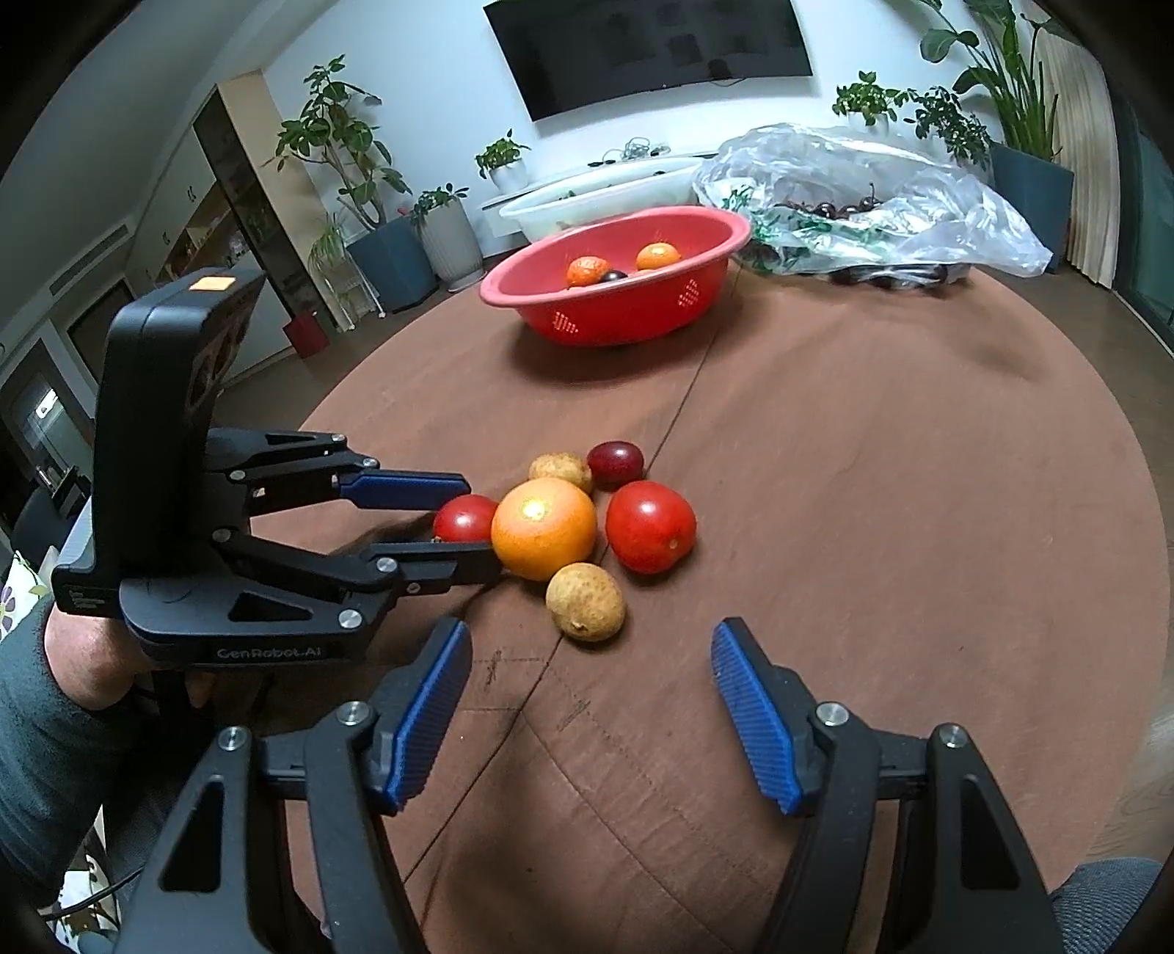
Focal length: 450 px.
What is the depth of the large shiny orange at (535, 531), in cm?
16.0
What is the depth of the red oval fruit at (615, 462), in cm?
19.5
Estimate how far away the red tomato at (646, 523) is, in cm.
15.7
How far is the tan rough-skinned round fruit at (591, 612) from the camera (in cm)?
14.8
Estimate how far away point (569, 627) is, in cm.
14.2
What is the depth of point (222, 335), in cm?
9.9
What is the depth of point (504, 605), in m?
0.17
